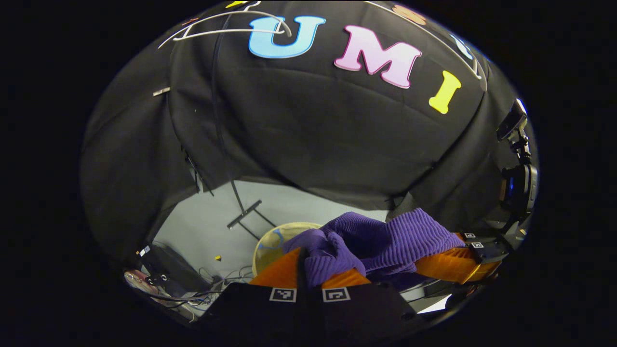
How far away does the spot at x=279, y=150 sit from the point where this was shot?
A) 34.8 in B) 73.1 in C) 16.6 in D) 7.9 in
A) 34.8 in
The spot at x=288, y=287 — depth?
A) 1.9 in B) 2.8 in
B) 2.8 in
what's the gap in depth from the spot at x=383, y=264 to the spot at x=276, y=189
A) 40.1 in B) 21.7 in
A) 40.1 in
Is the spot at x=388, y=196 located more distant from the camera compared to the spot at x=401, y=82?
A) No B) Yes
B) Yes
Please give distance of the spot at x=401, y=82 from the spot at x=383, y=264.
A) 28.5 in B) 18.9 in
A) 28.5 in
What's the depth to the spot at x=319, y=183?
A) 41.9 in B) 24.8 in
A) 41.9 in
